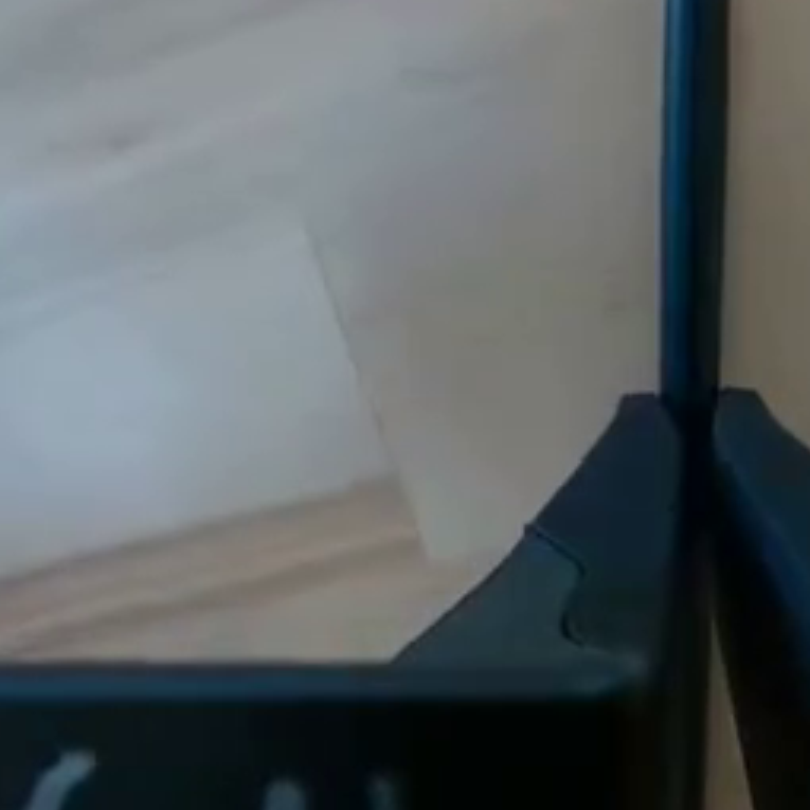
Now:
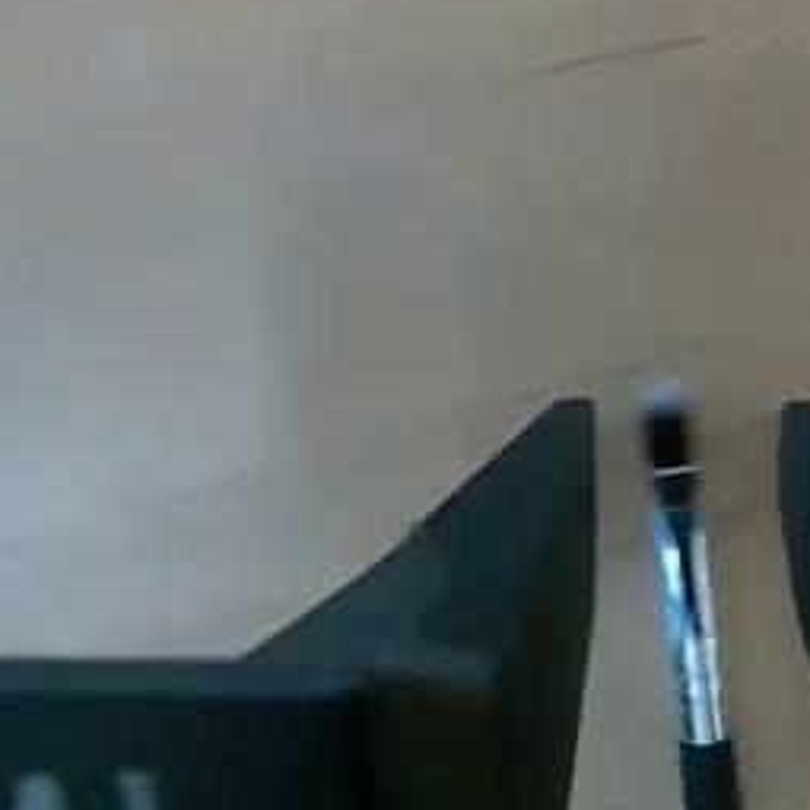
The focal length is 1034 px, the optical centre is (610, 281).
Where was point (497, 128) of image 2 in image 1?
out of view
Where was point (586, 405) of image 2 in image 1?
moved
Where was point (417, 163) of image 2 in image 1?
out of view
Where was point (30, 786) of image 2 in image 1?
on the gripper
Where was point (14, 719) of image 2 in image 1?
on the gripper
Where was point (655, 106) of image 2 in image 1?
out of view
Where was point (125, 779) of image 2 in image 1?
on the gripper
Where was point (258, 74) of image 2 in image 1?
out of view
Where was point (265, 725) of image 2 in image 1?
on the gripper
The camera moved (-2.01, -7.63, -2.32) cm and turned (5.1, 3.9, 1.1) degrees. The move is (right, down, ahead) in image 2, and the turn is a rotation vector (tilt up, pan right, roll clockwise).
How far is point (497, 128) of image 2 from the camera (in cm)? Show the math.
Same point in image 1: out of view, so can't triangulate
Depth by eye ≈ 10.2 cm
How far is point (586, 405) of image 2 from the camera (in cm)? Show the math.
Same point in image 1: it moved, so can't triangulate
Depth by eye ≈ 10.4 cm
